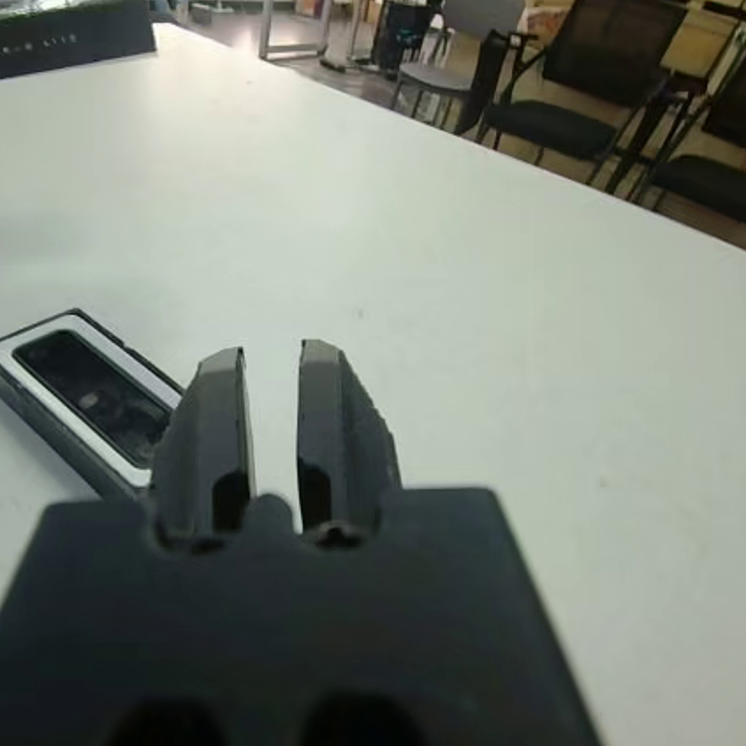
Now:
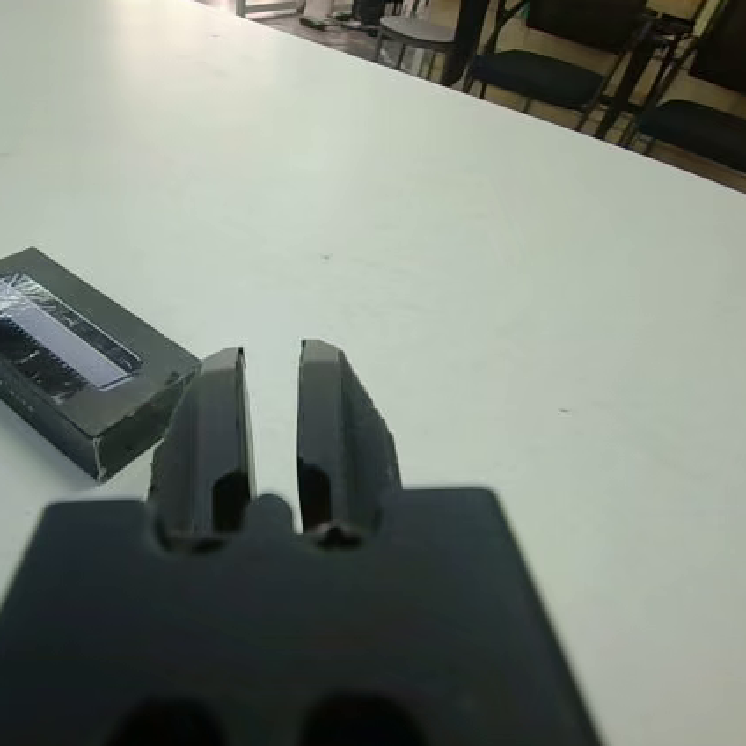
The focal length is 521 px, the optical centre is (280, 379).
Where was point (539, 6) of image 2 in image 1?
[555, 59]
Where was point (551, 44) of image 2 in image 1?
[566, 96]
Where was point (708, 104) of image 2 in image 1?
[720, 160]
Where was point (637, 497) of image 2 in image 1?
[672, 584]
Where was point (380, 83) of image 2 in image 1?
[397, 132]
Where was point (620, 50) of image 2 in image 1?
[634, 104]
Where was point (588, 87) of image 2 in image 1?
[601, 138]
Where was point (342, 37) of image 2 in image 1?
[360, 80]
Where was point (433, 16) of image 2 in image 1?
[451, 64]
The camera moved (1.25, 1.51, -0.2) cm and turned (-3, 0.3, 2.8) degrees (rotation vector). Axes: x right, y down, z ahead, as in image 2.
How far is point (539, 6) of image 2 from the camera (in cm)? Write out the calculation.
In image 1: (555, 59)
Lens distortion: small
With the camera's turn undone = (555, 59) rotated by (3, -0.3, -2.8) degrees = (544, 7)
Disparity in x = 544 - 539 = 5 px, too small to triangulate
Estimated depth ≈ 207.5 cm
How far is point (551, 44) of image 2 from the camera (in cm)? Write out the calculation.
In image 1: (566, 96)
Lens distortion: small
With the camera's turn undone = (566, 96) rotated by (3, -0.3, -2.8) degrees = (556, 46)
Disparity in x = 556 - 551 = 5 px, too small to triangulate
Estimated depth ≈ 214.5 cm
